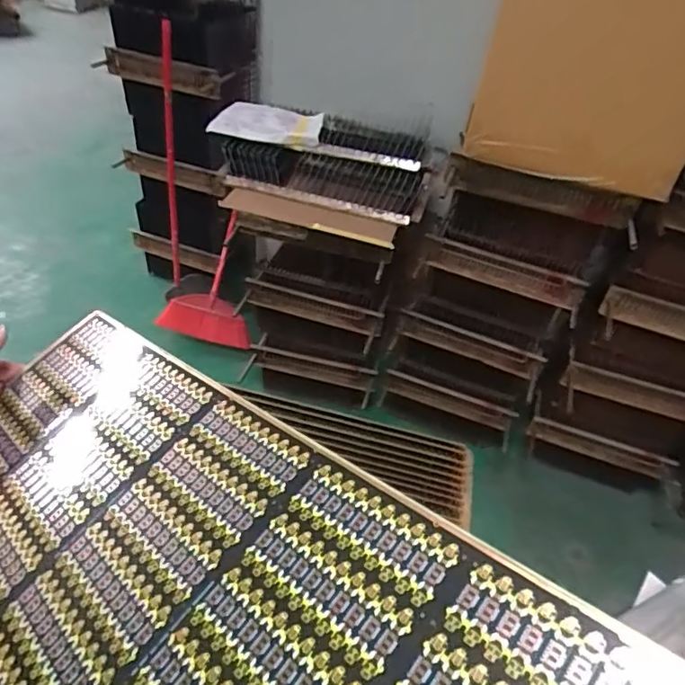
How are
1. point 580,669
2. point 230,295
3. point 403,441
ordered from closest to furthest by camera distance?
point 580,669
point 403,441
point 230,295

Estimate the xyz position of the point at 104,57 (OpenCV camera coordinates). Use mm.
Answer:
(-729, -875, 1671)

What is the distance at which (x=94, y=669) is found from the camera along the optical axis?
0.308 m

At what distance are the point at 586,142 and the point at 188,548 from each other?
3.311ft

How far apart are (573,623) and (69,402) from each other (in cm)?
44.4

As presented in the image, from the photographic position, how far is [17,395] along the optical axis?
0.535 meters

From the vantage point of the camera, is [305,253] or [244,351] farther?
[244,351]

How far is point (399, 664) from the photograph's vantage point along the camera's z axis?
0.839ft

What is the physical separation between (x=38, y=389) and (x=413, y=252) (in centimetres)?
105.1

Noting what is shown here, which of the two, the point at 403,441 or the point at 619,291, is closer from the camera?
the point at 403,441

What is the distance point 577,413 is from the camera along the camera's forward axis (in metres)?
1.588

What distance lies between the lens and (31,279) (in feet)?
6.825

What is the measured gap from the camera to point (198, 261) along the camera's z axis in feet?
6.996

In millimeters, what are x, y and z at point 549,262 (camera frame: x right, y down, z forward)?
(507, -197, 1334)

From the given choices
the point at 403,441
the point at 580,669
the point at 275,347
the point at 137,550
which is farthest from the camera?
the point at 275,347

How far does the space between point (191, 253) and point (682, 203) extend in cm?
161.4

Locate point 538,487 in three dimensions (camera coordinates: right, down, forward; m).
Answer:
(0.664, 0.493, 1.851)

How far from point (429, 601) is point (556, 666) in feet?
0.205

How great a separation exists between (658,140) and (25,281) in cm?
209.6

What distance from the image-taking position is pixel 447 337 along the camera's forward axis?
61.52 inches

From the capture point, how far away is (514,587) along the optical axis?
0.264m

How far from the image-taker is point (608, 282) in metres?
1.381

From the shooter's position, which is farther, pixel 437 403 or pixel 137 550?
pixel 437 403
